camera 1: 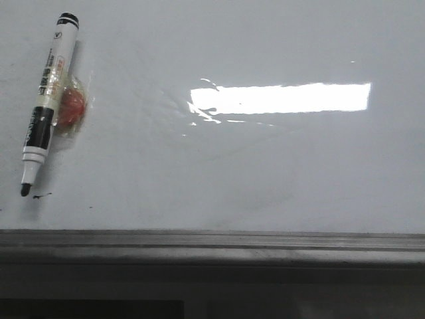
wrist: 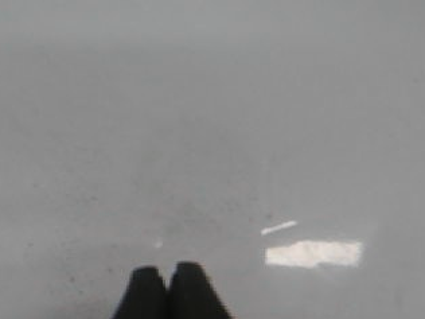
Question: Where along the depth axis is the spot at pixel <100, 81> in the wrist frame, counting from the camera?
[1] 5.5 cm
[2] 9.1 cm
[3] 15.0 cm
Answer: [3] 15.0 cm

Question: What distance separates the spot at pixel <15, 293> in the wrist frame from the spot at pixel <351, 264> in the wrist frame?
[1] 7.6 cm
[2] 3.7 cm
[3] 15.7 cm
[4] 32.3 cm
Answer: [1] 7.6 cm

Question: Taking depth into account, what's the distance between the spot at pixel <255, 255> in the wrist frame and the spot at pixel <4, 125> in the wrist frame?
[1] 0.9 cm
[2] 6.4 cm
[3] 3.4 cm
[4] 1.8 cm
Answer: [2] 6.4 cm

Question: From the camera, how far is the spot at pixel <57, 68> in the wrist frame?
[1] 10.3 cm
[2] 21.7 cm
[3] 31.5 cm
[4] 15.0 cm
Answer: [4] 15.0 cm

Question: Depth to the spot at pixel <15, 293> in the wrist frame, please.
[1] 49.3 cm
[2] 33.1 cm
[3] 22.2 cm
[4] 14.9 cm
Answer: [4] 14.9 cm

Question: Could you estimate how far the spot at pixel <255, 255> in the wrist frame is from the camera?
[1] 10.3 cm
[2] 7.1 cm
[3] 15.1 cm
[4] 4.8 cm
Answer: [3] 15.1 cm

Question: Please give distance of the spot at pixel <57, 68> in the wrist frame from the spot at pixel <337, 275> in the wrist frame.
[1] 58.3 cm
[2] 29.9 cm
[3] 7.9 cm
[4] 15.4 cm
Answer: [3] 7.9 cm

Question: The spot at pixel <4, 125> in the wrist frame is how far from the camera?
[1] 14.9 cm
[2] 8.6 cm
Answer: [1] 14.9 cm

